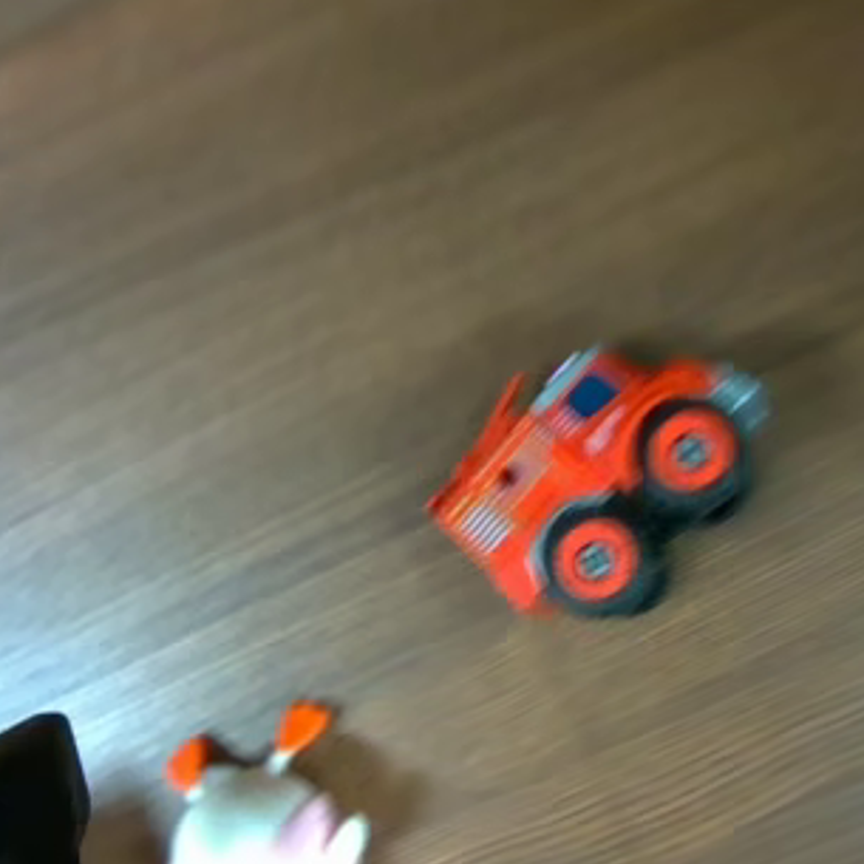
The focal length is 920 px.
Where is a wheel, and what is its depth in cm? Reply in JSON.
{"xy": [599, 553], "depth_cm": 28.4}
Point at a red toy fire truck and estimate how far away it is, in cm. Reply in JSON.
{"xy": [599, 468], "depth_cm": 28.6}
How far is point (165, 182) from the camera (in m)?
0.351
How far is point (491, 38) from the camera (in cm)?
34.5
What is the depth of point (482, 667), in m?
0.333
